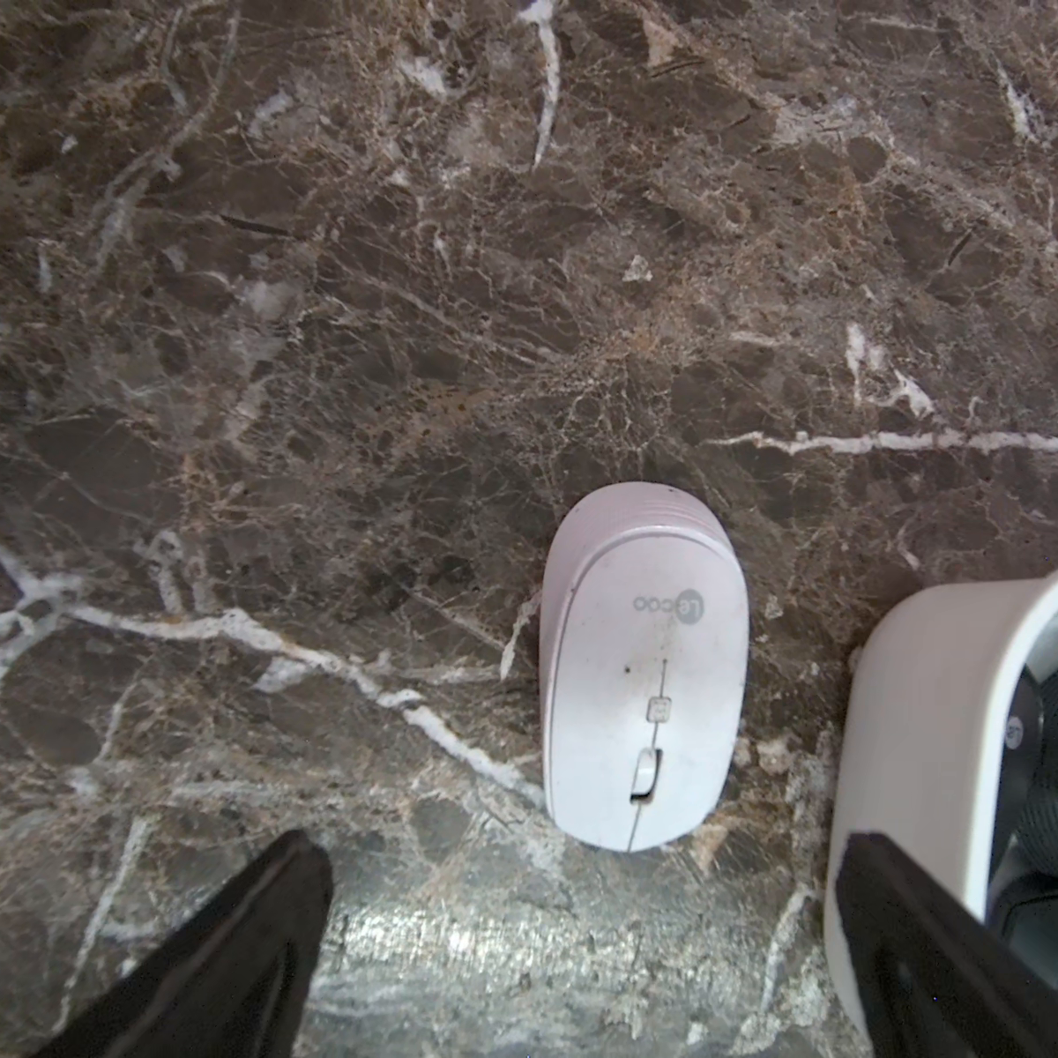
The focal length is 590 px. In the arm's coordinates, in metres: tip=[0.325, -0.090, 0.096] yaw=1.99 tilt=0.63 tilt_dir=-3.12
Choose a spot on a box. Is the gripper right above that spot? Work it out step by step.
Box: at (920, 732)
Going straight down, the gripper lands at: (508, 739)
Offset right in the image ≈ 0.105 m
Offset up in the image ≈ 0.005 m
Image right, in the arm's axes = (cos(yaw), sin(yaw)) = (cos(1.99), sin(1.99)) = (-0.407, 0.913)
Image up, in the arm's axes = (-sin(yaw), cos(yaw)) = (-0.913, -0.407)
Move = offset right × image right + offset up × image up = 0.105 × (-0.407, 0.913) + 0.005 × (-0.913, -0.407) = (-0.047, 0.094) m
New position = tip + move = (0.325, -0.090) + (-0.047, 0.094) = (0.278, 0.004) m
Length of the move = √((-0.047)² + 0.094²) = 0.105 m
Lined up (within 0.02 m)? 0.105 ≥ 0.02, so no
